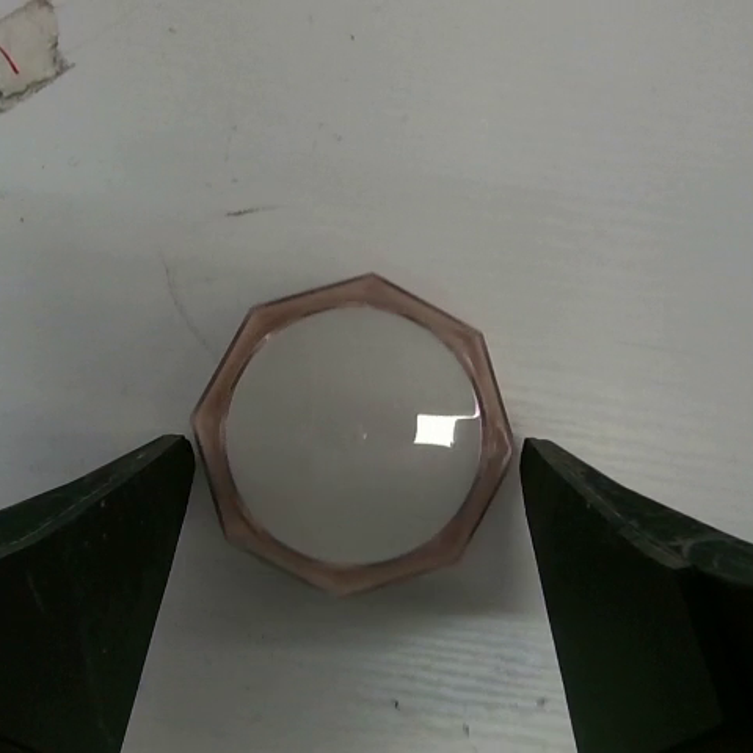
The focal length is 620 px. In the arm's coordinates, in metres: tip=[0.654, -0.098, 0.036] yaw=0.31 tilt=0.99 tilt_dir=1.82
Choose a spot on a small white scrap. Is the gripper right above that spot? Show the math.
Small white scrap: pixel (13, 58)
Going straight down, the gripper lands at: (353, 451)
Gap right in the image ≈ -0.087 m
Gap up in the image ≈ 0.098 m
Image right, in the arm's axes = (cos(yaw), sin(yaw)) = (cos(0.31), sin(0.31)) = (0.952, 0.305)
Image up, in the arm's axes = (-sin(yaw), cos(yaw)) = (-0.305, 0.952)
Move = gap right × image right + gap up × image up = -0.087 × (0.952, 0.305) + 0.098 × (-0.305, 0.952) = (-0.113, 0.067) m
Goal = tip + move = (0.654, -0.098) + (-0.113, 0.067) = (0.541, -0.031) m
Distance to move = √((-0.113)² + 0.067²) = 0.131 m
Lined up (within 0.02 m)? 0.131 ≥ 0.02, so no
